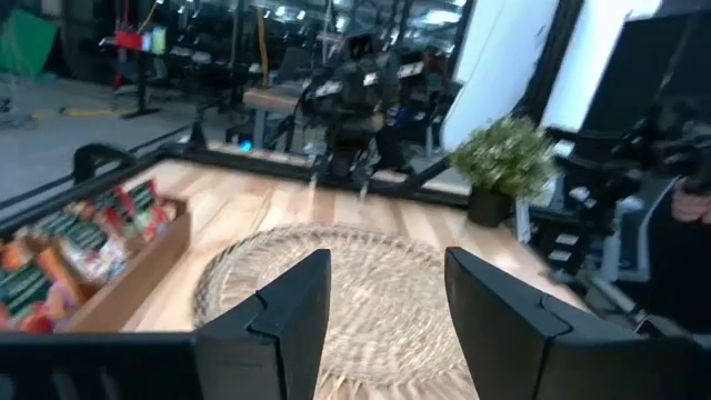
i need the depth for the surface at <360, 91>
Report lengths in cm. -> I'd estimate 56.3 cm.
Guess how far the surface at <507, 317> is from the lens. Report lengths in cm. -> That's 7.0 cm.
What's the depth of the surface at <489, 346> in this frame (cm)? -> The depth is 7.9 cm.
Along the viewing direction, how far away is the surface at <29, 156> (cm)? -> 239.7 cm, roughly.
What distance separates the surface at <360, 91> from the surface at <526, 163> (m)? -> About 0.323 m, straight-line.
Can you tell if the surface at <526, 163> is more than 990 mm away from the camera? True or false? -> False.
